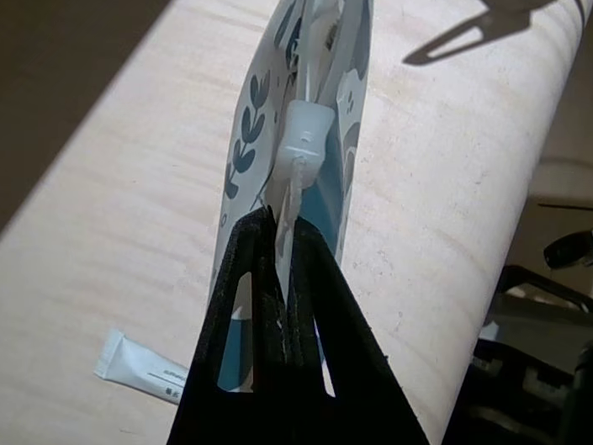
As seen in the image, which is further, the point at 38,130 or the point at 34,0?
the point at 34,0

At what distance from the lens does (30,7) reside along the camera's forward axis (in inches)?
10.80

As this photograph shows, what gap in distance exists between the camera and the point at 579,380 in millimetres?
475

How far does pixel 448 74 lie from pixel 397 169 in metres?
0.065

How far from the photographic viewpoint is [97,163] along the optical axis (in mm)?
243

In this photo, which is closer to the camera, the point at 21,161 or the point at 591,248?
the point at 21,161

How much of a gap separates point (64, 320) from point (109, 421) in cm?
4.4

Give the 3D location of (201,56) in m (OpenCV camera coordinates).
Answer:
(-0.048, -0.083, 0.276)

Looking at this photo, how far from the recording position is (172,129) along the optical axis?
25.7 cm

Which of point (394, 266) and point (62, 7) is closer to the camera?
point (394, 266)

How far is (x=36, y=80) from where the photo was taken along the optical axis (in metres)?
0.257

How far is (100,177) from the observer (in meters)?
0.241

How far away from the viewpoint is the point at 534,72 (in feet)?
1.000

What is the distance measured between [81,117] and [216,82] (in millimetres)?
68

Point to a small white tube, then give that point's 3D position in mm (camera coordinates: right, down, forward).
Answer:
[141, 370], at (-59, 56, 203)

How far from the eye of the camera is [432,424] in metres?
0.227

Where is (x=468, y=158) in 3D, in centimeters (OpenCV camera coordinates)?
(8.1, -3.0, 27.5)

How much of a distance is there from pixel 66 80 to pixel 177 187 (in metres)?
0.080

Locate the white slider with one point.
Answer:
[305, 140]
